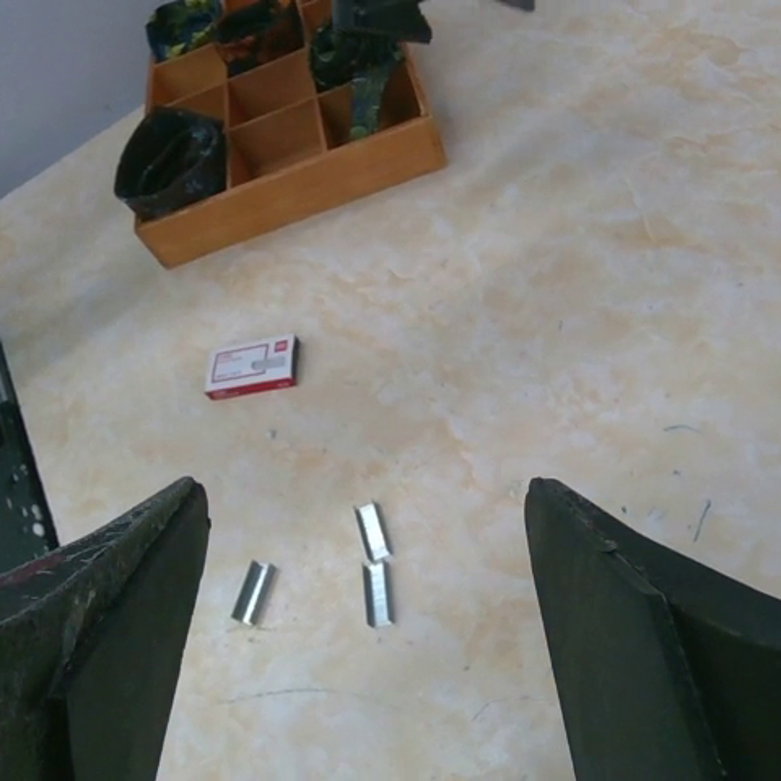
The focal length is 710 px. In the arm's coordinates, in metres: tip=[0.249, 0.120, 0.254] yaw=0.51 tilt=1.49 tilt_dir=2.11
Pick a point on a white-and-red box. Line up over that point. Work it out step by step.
White-and-red box: pixel (253, 366)
Spot straight below the gripper: (518, 719)
Error right in the picture ≈ -0.163 m
Error up in the picture ≈ 0.240 m
Picture right, in the arm's axes = (cos(yaw), sin(yaw)) = (cos(0.51), sin(0.51)) = (0.873, 0.488)
Picture up, in the arm's axes = (-sin(yaw), cos(yaw)) = (-0.488, 0.873)
Move = error right × picture right + error up × picture up = -0.163 × (0.873, 0.488) + 0.240 × (-0.488, 0.873) = (-0.259, 0.130) m
Target = tip + move = (0.249, 0.120) + (-0.259, 0.130) = (-0.010, 0.250) m
Distance to move = √((-0.259)² + 0.130²) = 0.290 m
Lined up to begin with (within 0.02 m)? 0.290 ≥ 0.02, so no
